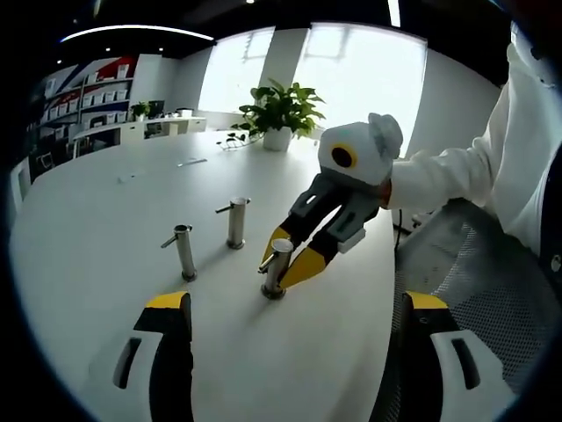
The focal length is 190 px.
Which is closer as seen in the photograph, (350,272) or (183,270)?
(183,270)

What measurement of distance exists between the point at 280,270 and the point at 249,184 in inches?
12.16

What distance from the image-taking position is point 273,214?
333mm

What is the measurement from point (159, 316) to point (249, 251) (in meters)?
0.173

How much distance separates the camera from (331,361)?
12.6 cm

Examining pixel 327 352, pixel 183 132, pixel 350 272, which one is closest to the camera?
pixel 327 352

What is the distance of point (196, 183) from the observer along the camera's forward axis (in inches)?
14.64

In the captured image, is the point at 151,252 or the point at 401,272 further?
the point at 401,272

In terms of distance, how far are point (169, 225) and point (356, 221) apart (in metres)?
0.254

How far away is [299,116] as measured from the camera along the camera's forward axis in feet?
2.602

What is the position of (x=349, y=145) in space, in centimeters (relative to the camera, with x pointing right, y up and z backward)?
(5.1, 6.2, -15.4)

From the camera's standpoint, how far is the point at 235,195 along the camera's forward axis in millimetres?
363

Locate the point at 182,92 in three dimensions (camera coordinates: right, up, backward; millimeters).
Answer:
(-2896, 3184, -3447)

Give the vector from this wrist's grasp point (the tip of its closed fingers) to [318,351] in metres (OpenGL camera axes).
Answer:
(0.020, -0.066, -0.020)

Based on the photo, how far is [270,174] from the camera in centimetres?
52.6

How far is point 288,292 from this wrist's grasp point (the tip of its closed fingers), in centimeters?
8.1

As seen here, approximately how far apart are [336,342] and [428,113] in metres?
2.565

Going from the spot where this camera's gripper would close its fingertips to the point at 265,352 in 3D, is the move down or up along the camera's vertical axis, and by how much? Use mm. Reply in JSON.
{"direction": "down", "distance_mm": 59}

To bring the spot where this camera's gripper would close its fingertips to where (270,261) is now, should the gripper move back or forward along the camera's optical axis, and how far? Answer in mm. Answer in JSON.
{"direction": "forward", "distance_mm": 40}

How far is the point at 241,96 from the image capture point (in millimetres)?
2813

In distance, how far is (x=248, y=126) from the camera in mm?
737

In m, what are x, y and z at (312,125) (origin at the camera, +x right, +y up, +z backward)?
(0.099, 0.455, -0.870)

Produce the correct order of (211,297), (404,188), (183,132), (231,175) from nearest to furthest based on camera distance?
(211,297) < (404,188) < (231,175) < (183,132)

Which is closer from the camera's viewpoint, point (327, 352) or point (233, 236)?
point (327, 352)

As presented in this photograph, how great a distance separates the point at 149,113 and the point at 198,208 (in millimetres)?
3581

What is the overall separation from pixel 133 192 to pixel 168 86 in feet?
18.572

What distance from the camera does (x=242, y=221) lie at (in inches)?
8.71
